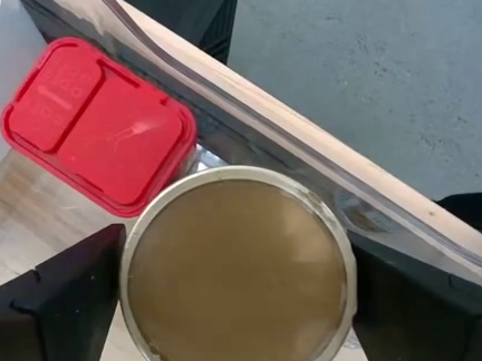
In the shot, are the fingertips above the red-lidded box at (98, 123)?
No.

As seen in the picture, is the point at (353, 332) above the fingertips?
No.

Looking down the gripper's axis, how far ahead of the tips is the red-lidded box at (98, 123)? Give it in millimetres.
The red-lidded box at (98, 123) is 35 millimetres ahead.

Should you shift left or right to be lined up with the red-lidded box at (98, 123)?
Left, no doubt.

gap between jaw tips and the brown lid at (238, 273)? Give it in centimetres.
Distance is 2.4 centimetres.

